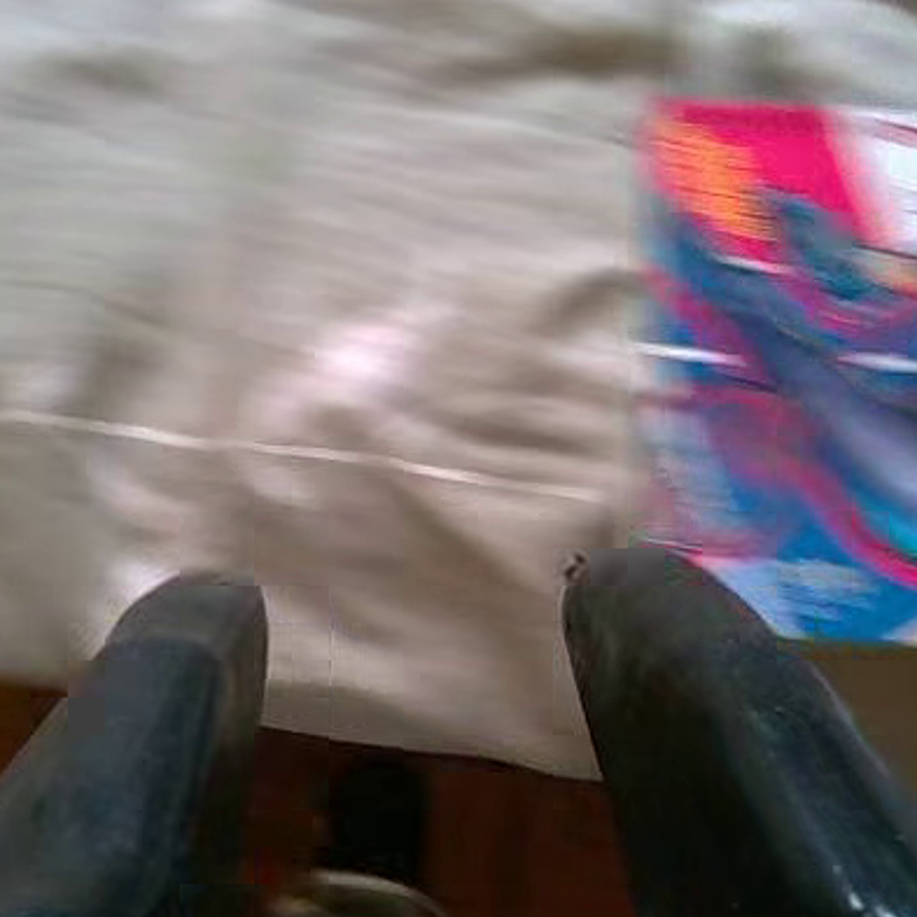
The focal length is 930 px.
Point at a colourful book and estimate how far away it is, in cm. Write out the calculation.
Pixel: (894, 374)
Edges: (896, 113), (896, 642)
Span in the image = 642 - 113 = 529 px
Actual span ≈ 13.8 cm
Distance = focal length × actual span / span in the image = 930 × 13.8 / 529 = 24.3 cm
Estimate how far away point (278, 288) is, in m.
0.25
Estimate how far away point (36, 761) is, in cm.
6.3
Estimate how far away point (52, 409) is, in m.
0.26
